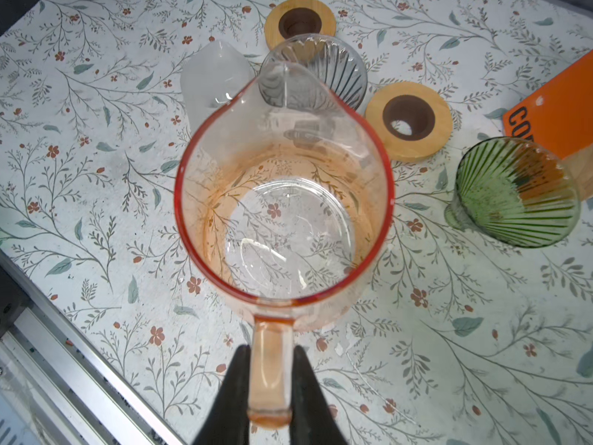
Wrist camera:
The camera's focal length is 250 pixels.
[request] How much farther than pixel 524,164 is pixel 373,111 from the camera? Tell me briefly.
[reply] 2.4 inches.
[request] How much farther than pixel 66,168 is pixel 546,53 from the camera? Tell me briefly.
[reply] 2.3 inches.
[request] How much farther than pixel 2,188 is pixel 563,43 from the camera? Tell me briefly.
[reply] 2.8 inches.
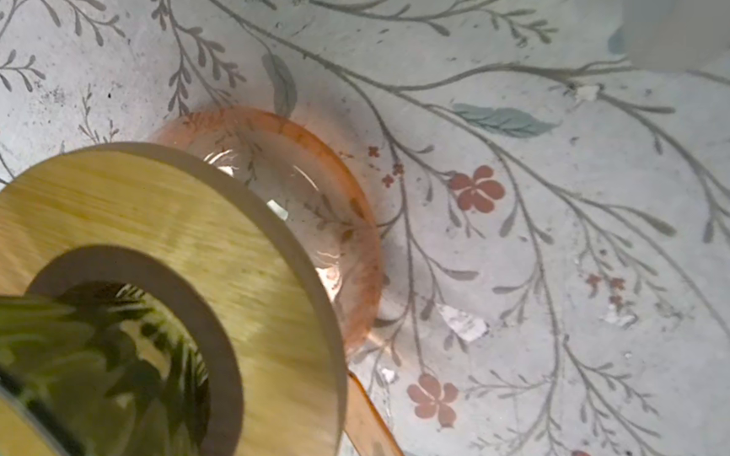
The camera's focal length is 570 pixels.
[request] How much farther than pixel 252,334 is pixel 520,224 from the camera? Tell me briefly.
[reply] 3.5 inches.
